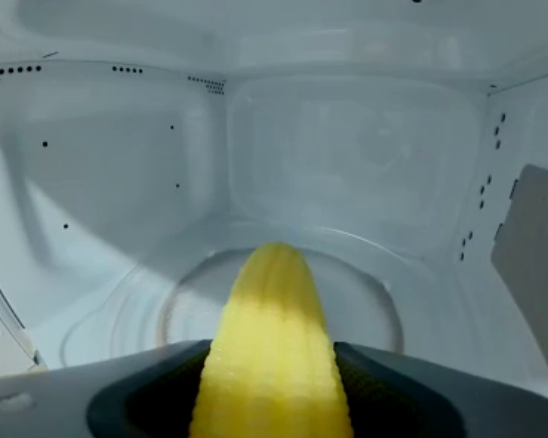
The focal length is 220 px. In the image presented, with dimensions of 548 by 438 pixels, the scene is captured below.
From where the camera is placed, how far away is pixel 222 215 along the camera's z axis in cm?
28.7

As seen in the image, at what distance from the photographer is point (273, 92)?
0.235m

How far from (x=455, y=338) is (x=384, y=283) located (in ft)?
0.238

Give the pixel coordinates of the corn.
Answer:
(270, 435)

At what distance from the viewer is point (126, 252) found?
189 millimetres

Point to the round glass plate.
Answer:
[371,295]

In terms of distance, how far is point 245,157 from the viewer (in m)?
0.278

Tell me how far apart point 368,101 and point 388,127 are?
32 mm

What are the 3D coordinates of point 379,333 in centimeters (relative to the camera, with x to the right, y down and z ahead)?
(7.3, 7.8, 13.2)

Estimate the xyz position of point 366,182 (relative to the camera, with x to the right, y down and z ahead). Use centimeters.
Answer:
(9.5, -3.9, 22.1)

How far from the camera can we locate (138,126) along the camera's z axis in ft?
0.611

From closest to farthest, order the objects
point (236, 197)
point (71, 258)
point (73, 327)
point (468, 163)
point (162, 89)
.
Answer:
point (73, 327), point (71, 258), point (468, 163), point (162, 89), point (236, 197)

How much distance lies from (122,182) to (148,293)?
10.6 cm

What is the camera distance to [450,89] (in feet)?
0.509

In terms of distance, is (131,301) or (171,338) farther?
(131,301)

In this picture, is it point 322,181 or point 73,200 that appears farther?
point 322,181

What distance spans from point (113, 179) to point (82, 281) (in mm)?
93

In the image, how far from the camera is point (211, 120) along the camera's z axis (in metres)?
0.258

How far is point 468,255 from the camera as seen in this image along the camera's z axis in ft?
0.502
